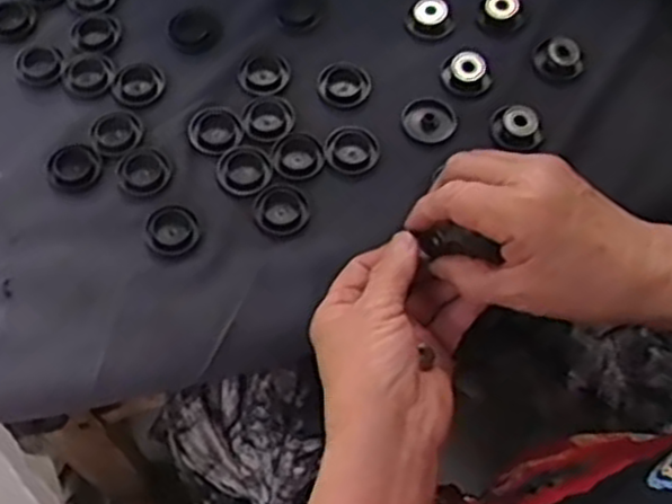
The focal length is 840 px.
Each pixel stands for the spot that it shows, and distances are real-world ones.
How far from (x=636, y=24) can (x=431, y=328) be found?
0.278 metres

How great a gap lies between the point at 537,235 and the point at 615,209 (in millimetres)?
55

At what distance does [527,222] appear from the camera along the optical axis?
39.1 cm

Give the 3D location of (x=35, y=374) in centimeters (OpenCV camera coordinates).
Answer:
(-17.1, 7.0, 46.9)

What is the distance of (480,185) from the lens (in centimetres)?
41.2

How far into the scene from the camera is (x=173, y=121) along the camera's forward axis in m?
0.534

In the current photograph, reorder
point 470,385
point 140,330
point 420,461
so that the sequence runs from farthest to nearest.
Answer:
point 470,385
point 140,330
point 420,461

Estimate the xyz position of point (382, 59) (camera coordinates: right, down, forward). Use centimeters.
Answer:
(3.1, -13.0, 56.5)

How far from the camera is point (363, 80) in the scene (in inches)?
21.77

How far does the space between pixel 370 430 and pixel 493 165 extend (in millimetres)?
143

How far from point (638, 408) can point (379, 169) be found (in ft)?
0.773

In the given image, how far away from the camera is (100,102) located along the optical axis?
540 millimetres

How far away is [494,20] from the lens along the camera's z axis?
0.580 m

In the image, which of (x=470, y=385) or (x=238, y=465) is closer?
(x=238, y=465)

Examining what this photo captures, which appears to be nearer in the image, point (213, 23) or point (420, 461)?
point (420, 461)

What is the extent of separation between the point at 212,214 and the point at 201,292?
0.169ft

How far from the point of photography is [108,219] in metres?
0.505

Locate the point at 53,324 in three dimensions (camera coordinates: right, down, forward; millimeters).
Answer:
(-162, 41, 473)

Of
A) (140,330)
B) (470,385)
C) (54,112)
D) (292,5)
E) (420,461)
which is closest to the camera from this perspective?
(420,461)

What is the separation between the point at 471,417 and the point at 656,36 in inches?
17.09

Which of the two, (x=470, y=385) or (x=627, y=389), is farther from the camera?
(x=470, y=385)

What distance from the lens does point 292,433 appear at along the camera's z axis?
0.528m

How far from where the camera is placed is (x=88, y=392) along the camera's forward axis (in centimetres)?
47.5
